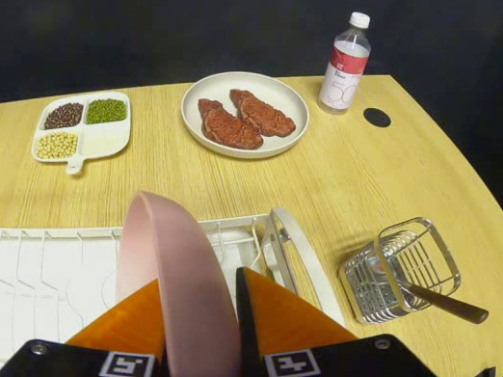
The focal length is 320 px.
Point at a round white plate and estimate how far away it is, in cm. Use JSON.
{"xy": [213, 88], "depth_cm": 54.6}
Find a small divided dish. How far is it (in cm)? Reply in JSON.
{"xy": [102, 136], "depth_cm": 45.3}
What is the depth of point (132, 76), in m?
0.637
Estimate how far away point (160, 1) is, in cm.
51.8
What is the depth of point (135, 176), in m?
0.407
